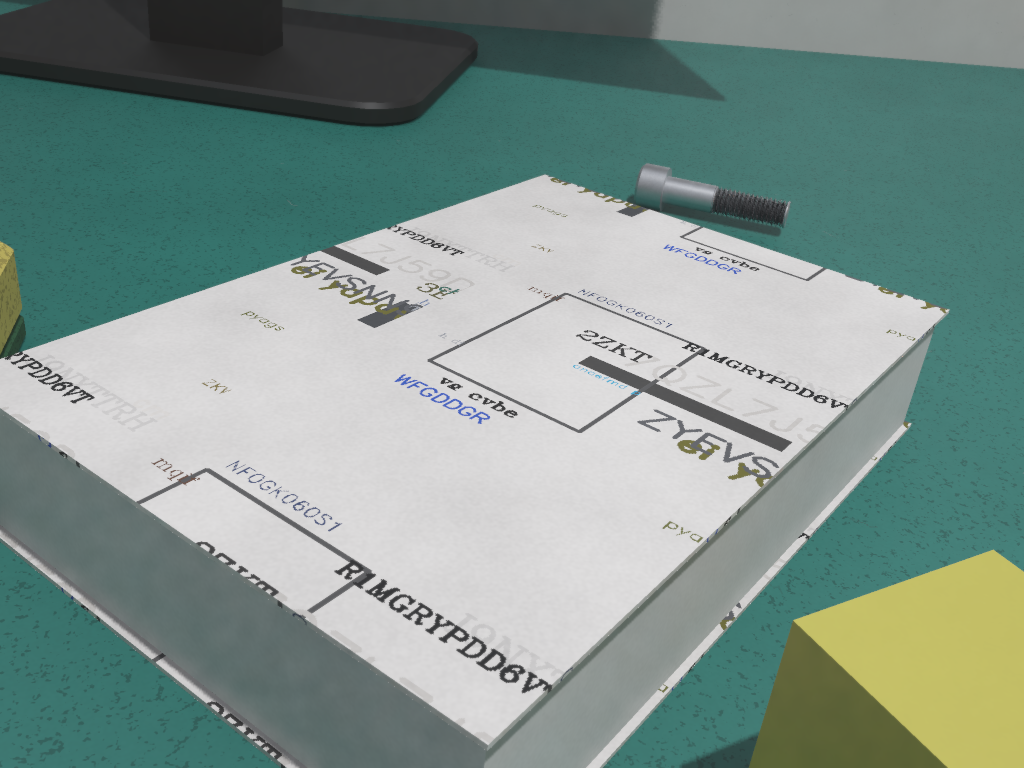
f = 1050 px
* **camera-to-spot at pixel (280, 537) distance:** 14.9 centimetres.
* **the spot at pixel (456, 734) distance from lens:** 12.7 centimetres.
* **sensor-to-bolt at (704, 197) distance:** 36.9 centimetres.
* **camera range to the spot at pixel (12, 207):** 32.6 centimetres.
